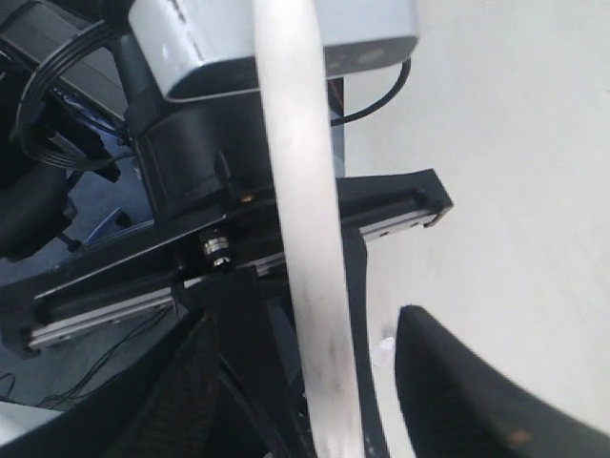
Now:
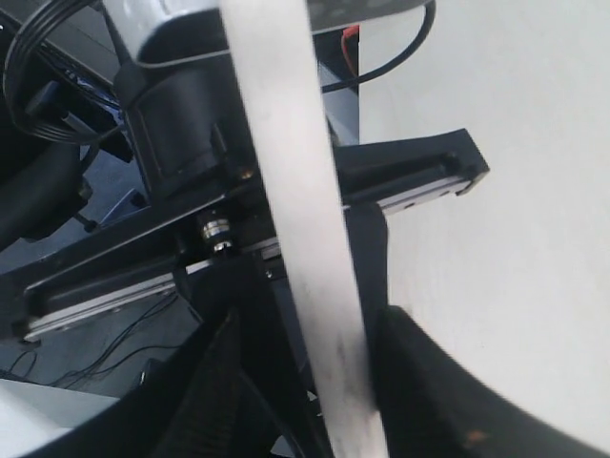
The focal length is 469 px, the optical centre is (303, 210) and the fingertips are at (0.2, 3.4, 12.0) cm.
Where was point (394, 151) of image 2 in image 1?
[372, 185]
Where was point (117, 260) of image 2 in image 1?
[120, 274]
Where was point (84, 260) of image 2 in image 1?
[91, 272]
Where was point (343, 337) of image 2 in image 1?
[335, 339]
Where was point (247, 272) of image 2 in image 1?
[243, 285]
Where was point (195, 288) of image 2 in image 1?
[195, 298]
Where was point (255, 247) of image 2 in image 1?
[250, 264]
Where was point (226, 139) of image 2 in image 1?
[230, 167]
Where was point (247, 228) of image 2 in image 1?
[243, 247]
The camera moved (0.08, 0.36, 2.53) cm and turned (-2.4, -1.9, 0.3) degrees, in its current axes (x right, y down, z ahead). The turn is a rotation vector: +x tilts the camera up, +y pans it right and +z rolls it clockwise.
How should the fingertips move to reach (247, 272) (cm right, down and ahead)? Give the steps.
Match in image 1: (243, 285)
Lens distortion: small
Without the rotation = (243, 285) rotated by (2.4, 1.9, -0.3) degrees = (259, 265)
Shift in x = 259 - 247 = 12 px
Pixels from centre = 259 - 303 = -44 px
Depth = (focal length * move right - pixels from centre * move ahead) / shift = (469 * 0.08 - (-44) * 2.53) / 12 = (37.52 - (-111.32)) / 12 = 148.84 / 12 = 12.4 cm
Right of the camera = (x - centre x) * depth / focal length = (247 - 303) * 12.4 / 469 = -1.5 cm
Down from the camera = (y - centre y) * depth / focal length = (272 - 210) * 12.4 / 469 = 1.6 cm
From the fingertips = (right, down, depth) - fingertips = (-1.5, 1.6, 12.4) - (0.2, 3.4, 12.0) = (-1.7, -1.8, 0.4) cm
Would closing now pinch that exact spot? maybe
